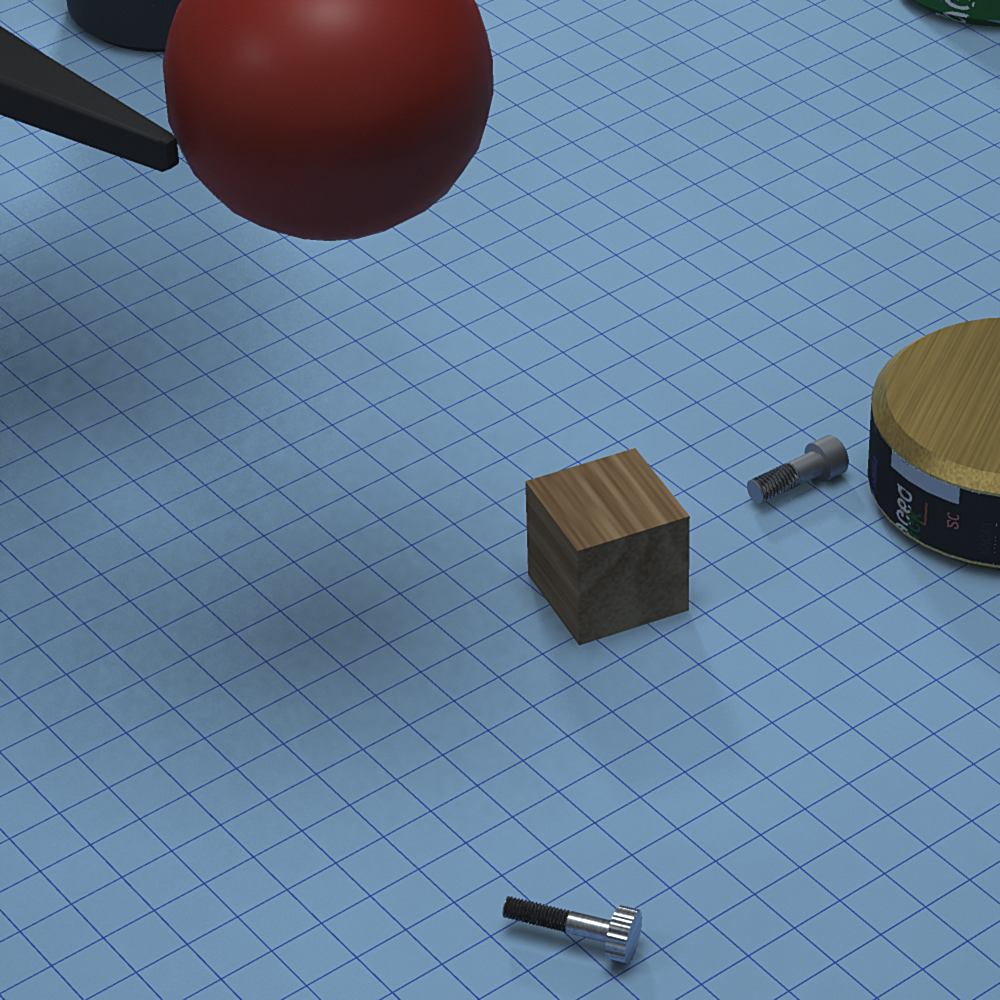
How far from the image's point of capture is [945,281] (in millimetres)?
1095

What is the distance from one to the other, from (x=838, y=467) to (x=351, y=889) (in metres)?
0.217

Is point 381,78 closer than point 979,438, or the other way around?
point 381,78

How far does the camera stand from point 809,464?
3.306 ft

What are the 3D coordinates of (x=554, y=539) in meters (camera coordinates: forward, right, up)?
(0.955, 0.015, -0.011)

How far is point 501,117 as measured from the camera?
1.180 metres

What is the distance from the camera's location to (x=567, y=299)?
1093 millimetres

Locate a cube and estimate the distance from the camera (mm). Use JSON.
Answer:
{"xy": [607, 546], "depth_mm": 943}

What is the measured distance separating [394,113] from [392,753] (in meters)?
0.196

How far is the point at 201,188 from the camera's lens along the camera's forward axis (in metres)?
1.150

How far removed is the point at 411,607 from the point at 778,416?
0.462ft

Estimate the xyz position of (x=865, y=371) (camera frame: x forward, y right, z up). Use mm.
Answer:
(1059, 114, 40)

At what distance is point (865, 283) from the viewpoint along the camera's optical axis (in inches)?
43.14

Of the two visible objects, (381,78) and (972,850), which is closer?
(381,78)

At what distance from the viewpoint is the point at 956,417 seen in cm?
98.1

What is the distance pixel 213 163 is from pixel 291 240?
29.1 centimetres

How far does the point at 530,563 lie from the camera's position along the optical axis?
38.62 inches
